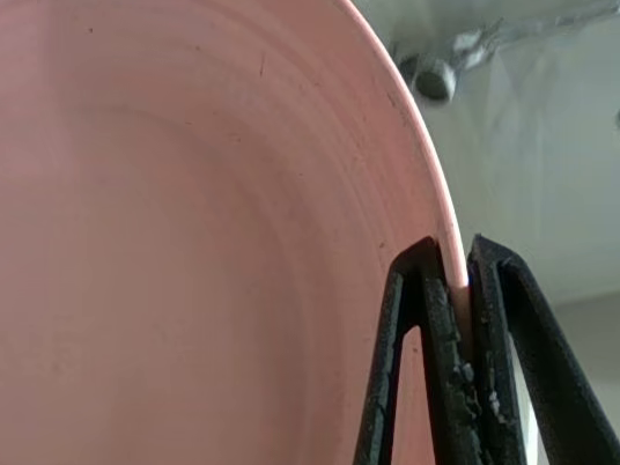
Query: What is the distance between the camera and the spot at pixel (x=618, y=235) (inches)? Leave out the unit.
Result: 36.5
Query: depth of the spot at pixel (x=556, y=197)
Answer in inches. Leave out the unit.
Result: 36.2
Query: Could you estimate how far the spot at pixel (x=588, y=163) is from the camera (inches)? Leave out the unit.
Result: 34.5
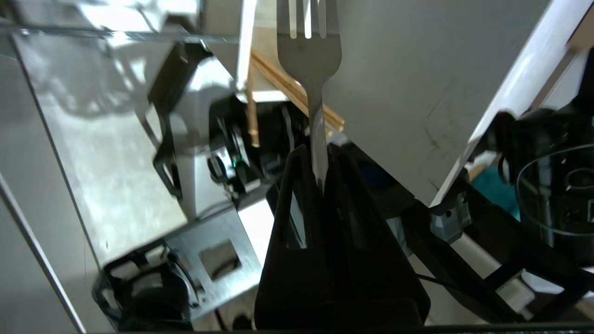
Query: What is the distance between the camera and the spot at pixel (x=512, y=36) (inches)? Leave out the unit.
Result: 7.5
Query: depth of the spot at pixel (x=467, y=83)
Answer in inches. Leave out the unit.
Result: 8.7
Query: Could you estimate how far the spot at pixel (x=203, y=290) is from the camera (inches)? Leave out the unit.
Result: 19.0
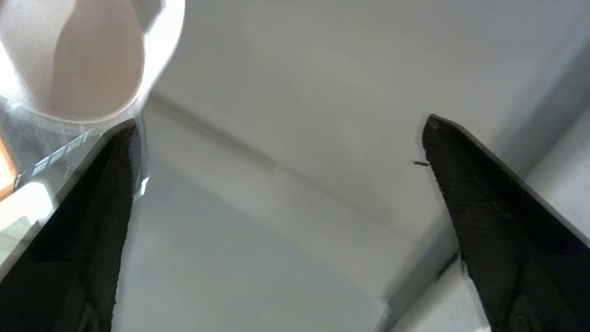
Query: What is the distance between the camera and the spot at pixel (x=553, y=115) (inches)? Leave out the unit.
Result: 9.3
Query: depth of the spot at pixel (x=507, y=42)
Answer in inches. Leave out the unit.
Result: 8.8
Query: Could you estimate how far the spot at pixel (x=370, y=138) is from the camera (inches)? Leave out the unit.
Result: 12.0
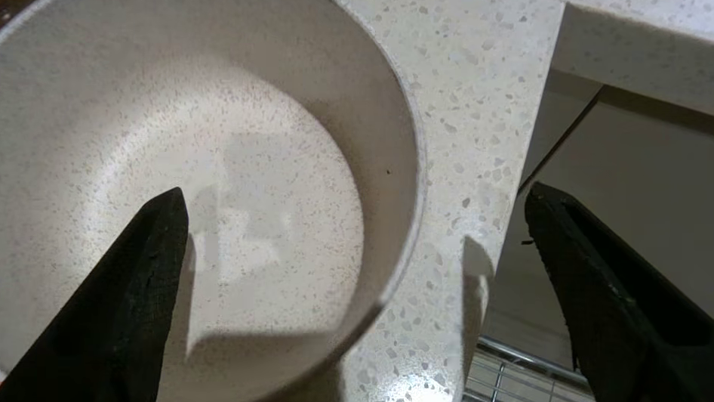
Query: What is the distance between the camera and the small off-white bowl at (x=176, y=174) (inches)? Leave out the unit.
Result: 6.9
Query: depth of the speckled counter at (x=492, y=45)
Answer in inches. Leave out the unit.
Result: 8.0
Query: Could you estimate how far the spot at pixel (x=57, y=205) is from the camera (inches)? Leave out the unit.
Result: 6.2
